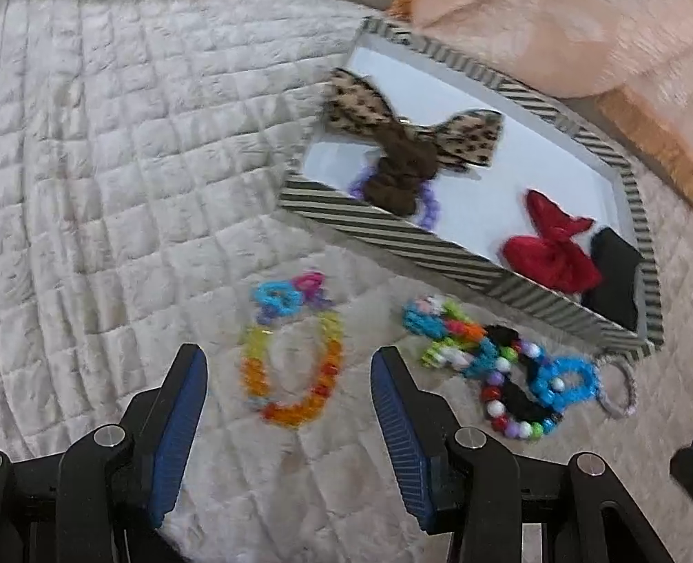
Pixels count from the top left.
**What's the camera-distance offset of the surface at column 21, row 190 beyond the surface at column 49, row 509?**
0.151 m.

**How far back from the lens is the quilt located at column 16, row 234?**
0.198 m.

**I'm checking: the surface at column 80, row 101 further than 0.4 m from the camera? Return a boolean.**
False

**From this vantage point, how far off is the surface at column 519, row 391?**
0.246 m.

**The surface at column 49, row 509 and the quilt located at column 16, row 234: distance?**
0.211 m.

